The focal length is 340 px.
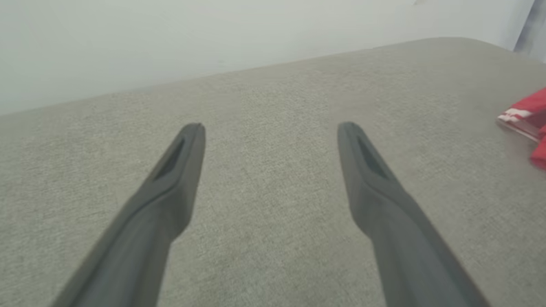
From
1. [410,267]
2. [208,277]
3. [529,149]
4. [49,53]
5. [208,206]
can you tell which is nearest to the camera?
[410,267]

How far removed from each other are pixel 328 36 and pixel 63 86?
1.532 ft

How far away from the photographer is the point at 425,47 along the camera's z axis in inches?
20.10

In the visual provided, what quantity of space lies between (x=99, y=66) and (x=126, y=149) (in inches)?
11.24

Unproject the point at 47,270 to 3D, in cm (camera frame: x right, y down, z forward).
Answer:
(-12.5, 6.5, 19.5)

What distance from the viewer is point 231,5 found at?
52.7cm

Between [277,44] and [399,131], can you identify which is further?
[277,44]

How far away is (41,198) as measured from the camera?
236 millimetres

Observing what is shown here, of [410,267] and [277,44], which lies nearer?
[410,267]

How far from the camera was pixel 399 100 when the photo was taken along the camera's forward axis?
1.171ft

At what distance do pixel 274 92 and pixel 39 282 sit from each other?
0.26 meters

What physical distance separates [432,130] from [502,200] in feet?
0.29

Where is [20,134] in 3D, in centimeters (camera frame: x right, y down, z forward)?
(-22.6, -1.7, 30.4)

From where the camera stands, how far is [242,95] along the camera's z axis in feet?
1.18

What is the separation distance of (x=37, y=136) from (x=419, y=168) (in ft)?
1.08

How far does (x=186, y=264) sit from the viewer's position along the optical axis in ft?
0.66

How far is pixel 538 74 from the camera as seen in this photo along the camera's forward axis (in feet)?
1.45

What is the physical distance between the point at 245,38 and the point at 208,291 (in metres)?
0.47

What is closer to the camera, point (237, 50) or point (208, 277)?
point (208, 277)

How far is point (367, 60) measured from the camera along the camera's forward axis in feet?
1.49

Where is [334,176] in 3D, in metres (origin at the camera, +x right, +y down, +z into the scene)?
(0.047, 0.017, 0.258)

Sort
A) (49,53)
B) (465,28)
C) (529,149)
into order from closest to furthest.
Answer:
1. (529,149)
2. (49,53)
3. (465,28)

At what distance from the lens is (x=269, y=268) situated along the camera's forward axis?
0.20m
